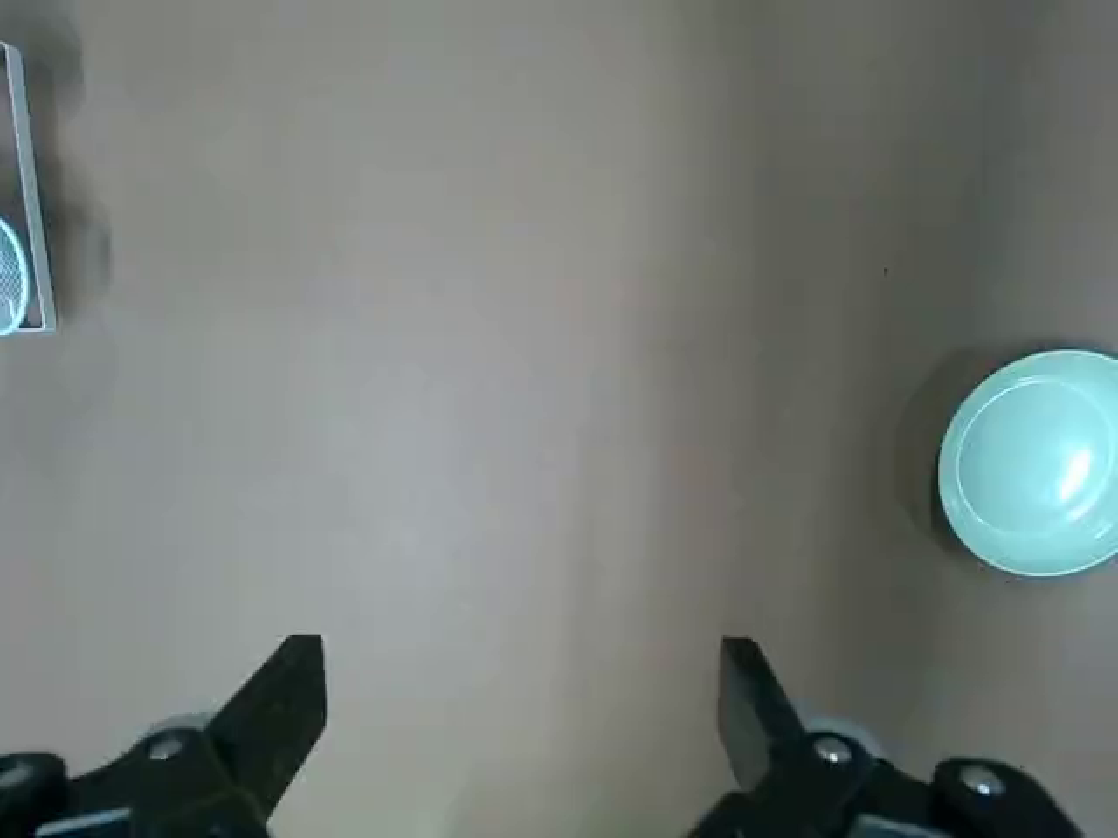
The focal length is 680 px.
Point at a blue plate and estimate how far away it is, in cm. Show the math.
Position in the image: (1031, 444)
Endpoints: (1028, 357), (1028, 575)
Apparent span = 575 - 357 = 218 px
Real span: about 19.0 cm
Depth = focal length * real span / apparent span = 680 * 19.0 / 218 = 59.3 cm
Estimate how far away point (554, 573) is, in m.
0.618
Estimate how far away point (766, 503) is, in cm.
60.7
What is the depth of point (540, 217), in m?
0.567
